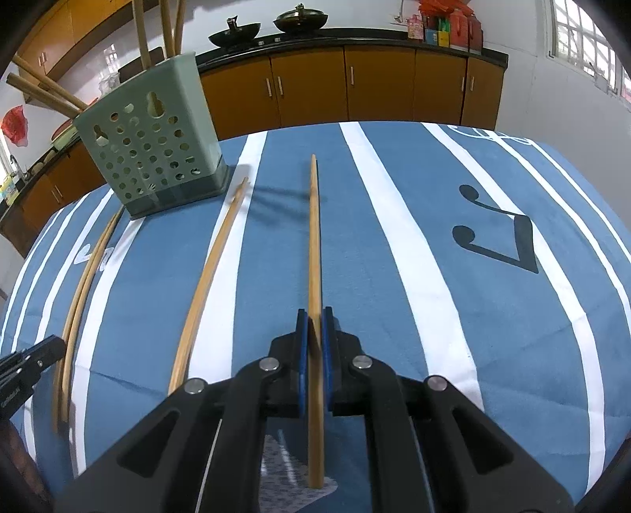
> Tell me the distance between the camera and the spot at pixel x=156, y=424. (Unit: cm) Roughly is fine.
4 cm
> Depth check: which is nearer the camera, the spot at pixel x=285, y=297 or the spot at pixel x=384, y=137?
the spot at pixel x=285, y=297
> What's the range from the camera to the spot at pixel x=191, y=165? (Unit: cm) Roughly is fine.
19 cm
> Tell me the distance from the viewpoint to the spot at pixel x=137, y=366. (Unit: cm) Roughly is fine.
12 cm
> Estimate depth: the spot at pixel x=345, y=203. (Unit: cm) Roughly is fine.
19 cm
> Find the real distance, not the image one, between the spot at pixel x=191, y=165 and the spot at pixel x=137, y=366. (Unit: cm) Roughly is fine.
18 cm
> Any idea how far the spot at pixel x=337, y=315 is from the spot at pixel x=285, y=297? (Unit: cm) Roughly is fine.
3 cm
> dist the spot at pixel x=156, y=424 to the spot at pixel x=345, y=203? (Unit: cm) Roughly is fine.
19 cm
